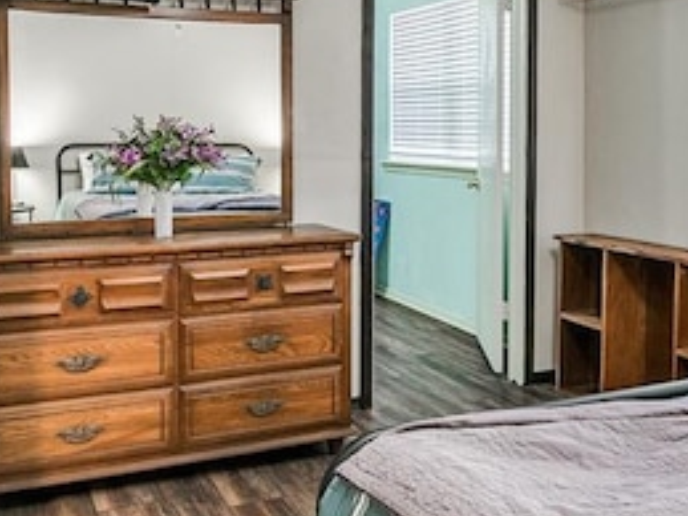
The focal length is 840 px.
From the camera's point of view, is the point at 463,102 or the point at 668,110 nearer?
the point at 668,110

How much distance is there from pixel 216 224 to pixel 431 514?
241cm

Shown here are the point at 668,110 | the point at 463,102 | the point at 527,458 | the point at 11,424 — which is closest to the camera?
the point at 527,458

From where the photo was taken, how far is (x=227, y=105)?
11.6ft

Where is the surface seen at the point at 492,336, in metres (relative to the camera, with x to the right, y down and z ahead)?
(0.79, 0.39, 4.43)

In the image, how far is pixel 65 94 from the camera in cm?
331

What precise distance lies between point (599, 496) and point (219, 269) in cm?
208

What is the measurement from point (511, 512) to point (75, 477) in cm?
219

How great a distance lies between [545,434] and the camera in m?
1.53

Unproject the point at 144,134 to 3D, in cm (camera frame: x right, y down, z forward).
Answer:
(-79, -51, 341)

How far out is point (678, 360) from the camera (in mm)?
3333

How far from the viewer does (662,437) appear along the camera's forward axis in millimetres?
1519

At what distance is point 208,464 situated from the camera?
11.1 feet

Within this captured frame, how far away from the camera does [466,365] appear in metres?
4.62

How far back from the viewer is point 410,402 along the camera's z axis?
406 centimetres

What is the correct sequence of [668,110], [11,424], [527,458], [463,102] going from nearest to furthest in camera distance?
[527,458], [11,424], [668,110], [463,102]

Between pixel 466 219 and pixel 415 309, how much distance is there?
93 centimetres

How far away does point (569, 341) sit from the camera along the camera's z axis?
4142 millimetres

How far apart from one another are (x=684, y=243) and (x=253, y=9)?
215 centimetres

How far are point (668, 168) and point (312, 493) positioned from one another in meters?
2.06

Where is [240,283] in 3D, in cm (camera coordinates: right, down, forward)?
(-38, 8, 321)

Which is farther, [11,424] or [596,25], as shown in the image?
[596,25]
